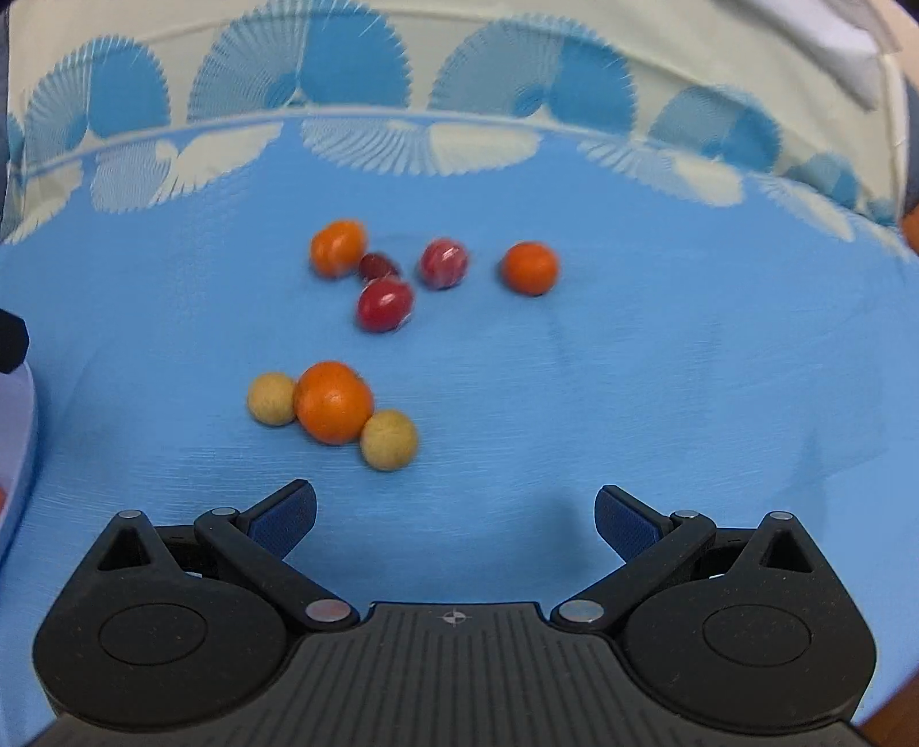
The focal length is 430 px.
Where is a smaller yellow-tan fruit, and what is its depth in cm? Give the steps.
Location: (387, 436)
Edges: (389, 409), (389, 470)
Apparent size = 470 - 409 = 61 px
Actual size ≈ 2.6 cm
Distance from the camera = focal length * actual size / apparent size = 430 * 2.6 / 61 = 18.3 cm
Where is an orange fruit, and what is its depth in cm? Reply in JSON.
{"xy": [336, 250], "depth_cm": 25.4}
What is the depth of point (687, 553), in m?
0.070
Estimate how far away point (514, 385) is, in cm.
22.1
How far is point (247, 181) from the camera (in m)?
0.348
